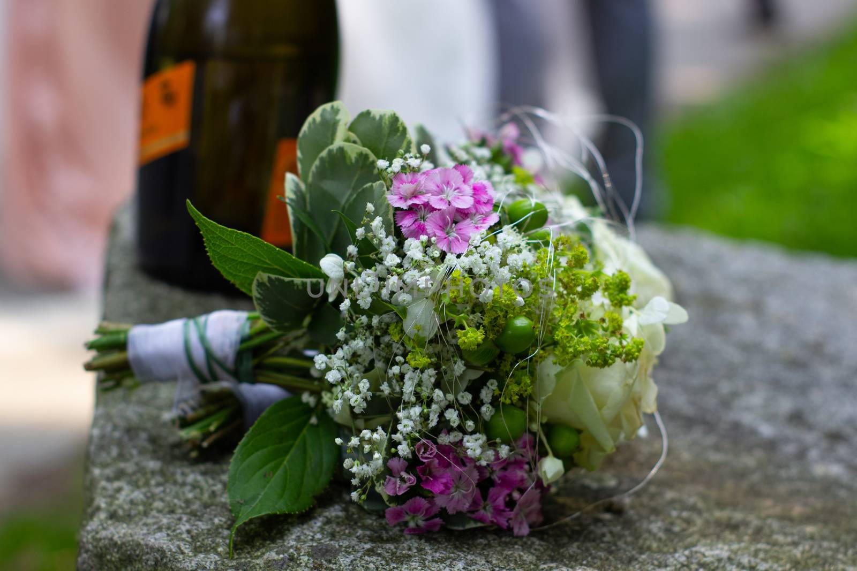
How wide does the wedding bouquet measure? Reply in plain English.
Looks like 18.2 cm.
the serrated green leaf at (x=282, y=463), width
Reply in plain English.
4.2 cm
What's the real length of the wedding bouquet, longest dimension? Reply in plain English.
25.8 cm.
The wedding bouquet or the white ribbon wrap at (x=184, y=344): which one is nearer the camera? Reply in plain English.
The wedding bouquet is the nearer one.
